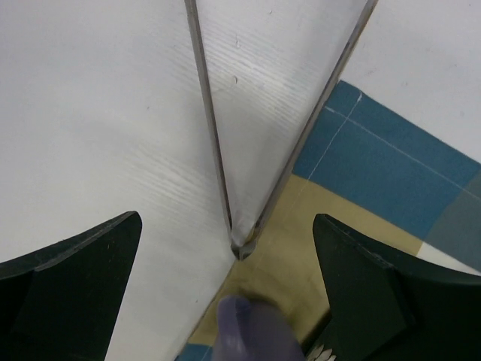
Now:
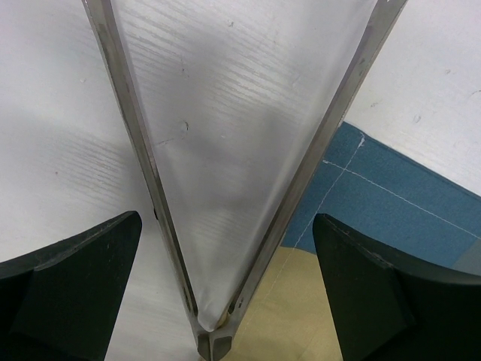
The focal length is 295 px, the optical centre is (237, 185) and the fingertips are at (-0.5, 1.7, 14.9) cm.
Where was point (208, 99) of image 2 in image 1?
[252, 63]
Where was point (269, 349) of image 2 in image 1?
[285, 268]
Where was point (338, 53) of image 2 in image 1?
[340, 34]
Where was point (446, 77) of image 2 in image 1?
[427, 54]
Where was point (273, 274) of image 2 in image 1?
[289, 200]
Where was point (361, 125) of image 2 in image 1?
[359, 86]
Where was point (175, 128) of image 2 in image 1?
[228, 81]
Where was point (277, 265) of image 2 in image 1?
[293, 193]
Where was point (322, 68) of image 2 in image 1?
[329, 44]
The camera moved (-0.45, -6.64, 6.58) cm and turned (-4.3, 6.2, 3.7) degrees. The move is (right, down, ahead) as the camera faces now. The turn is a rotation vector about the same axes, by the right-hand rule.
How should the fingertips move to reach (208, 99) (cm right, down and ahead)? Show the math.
In image 1: (252, 63)
Lens distortion: small
Without the rotation = (252, 63) rotated by (4.3, -6.2, -3.7) degrees = (211, 36)
Disparity in y = 36 - 99 = -63 px
Pixels from centre = 36 - 185 = -149 px
Depth = (focal length * move down - pixels from centre * move ahead) / disparity = (295 * (-6.64) - (-149) * 6.58) / (-63) = (-1958.8 - (-980.42)) / (-63) = -978.38 / (-63) = 15.5 cm
Right of the camera = (x - centre x) * depth / focal length = (208 - 237) * 15.5 / 295 = -1.5 cm
Down from the camera = (y - centre y) * depth / focal length = (99 - 185) * 15.5 / 295 = -4.5 cm
Offset = (right, down, depth) - fingertips = (-1.5, -4.5, 15.5) - (-0.5, 1.7, 14.9) = (-1.0, -6.2, 0.6) cm
Between the fingers? no
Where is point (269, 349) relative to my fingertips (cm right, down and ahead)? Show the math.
In image 1: (285, 268)
Lens distortion: small
Without the rotation = (285, 268) rotated by (4.3, -6.2, -3.7) degrees = (257, 242)
Disparity in y = 242 - 349 = -107 px
Pixels from centre = 242 - 185 = 57 px
Depth = (focal length * move down - pixels from centre * move ahead) / disparity = (295 * (-6.64) - 57 * 6.58) / (-107) = (-1958.8 - 375.06) / (-107) = -2333.86 / (-107) = 21.8 cm
Right of the camera = (x - centre x) * depth / focal length = (269 - 237) * 21.8 / 295 = 2.4 cm
Down from the camera = (y - centre y) * depth / focal length = (349 - 185) * 21.8 / 295 = 12.1 cm
Offset = (right, down, depth) - fingertips = (2.4, 12.1, 21.8) - (-0.5, 1.7, 14.9) = (2.9, 10.4, 6.9) cm
Between the fingers? no
